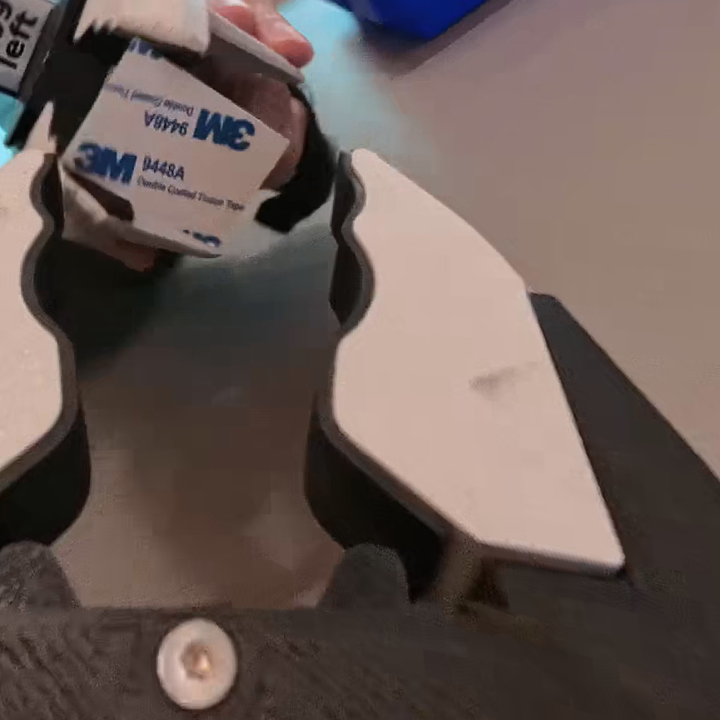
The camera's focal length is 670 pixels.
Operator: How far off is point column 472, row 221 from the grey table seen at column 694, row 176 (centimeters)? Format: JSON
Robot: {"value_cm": 7}
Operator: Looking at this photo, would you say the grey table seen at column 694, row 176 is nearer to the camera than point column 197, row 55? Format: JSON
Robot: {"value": false}
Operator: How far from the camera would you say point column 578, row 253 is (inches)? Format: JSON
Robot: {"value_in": 9}
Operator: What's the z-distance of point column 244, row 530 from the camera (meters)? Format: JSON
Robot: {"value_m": 0.21}
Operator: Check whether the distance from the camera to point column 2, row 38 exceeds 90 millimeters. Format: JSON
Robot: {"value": true}
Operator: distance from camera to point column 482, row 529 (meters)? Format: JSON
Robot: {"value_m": 0.07}
